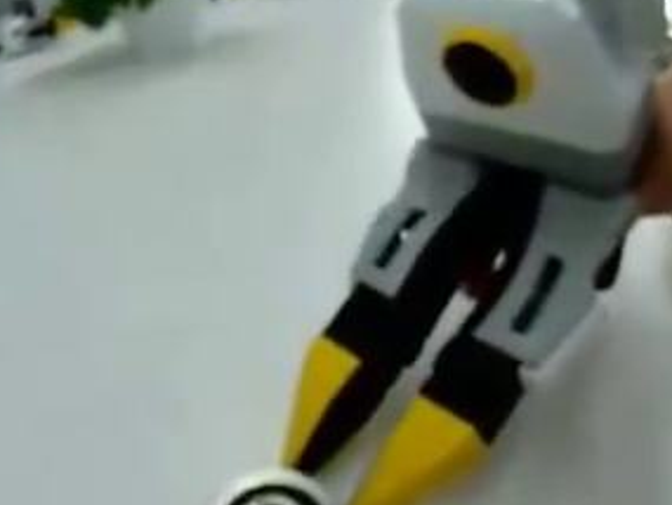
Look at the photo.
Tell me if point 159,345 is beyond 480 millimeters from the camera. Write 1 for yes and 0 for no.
0
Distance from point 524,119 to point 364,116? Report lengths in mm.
Straight line: 339 millimeters.
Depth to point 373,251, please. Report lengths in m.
Point 373,251 sits about 0.171 meters away.
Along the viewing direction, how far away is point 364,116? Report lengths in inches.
Approximately 18.0 inches.
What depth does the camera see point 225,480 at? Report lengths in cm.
The camera is 15.4 centimeters from point 225,480.
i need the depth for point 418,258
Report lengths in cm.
It's roughly 16.2 centimeters from the lens.
